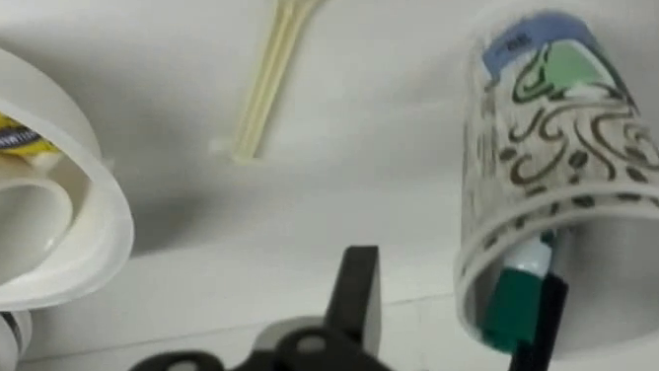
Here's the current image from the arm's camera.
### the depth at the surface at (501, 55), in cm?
28.4 cm

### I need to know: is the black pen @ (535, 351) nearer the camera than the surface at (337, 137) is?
yes

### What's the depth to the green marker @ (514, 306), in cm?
24.0 cm

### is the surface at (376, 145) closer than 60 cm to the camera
yes

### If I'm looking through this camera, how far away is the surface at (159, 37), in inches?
12.2 in

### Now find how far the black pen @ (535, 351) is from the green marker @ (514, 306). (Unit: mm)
20 mm

